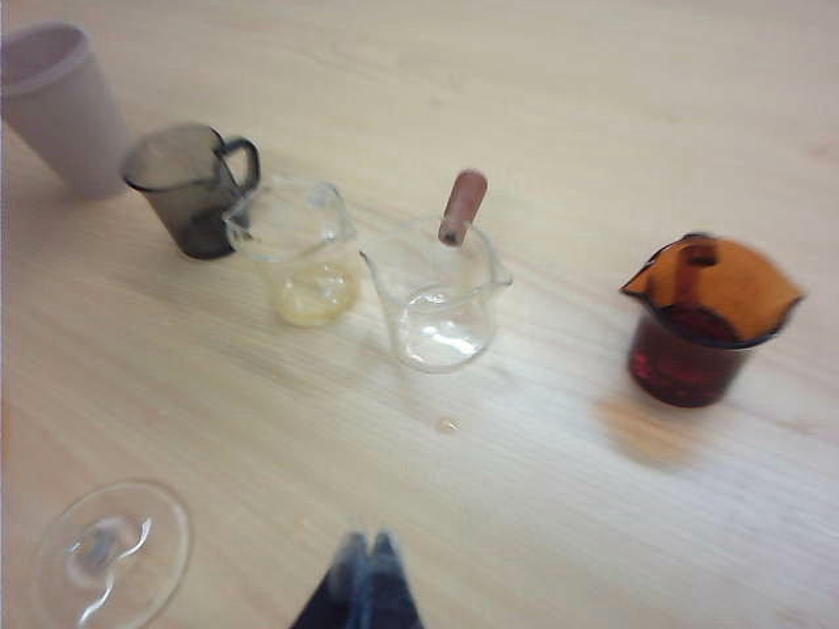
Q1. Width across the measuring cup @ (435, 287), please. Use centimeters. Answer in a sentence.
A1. Width-wise, the measuring cup @ (435, 287) comes in at 7.5 centimeters.

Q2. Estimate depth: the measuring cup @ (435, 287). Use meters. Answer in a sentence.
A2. In camera coordinates, the measuring cup @ (435, 287) has a depth of 0.348 meters.

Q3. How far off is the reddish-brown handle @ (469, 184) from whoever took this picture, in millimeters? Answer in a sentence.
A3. Measured from the camera, the reddish-brown handle @ (469, 184) is 330 millimeters away.

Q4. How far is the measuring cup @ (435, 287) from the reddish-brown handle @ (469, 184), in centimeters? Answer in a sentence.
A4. The real-world distance between the measuring cup @ (435, 287) and the reddish-brown handle @ (469, 184) is approximately 6.2 centimeters.

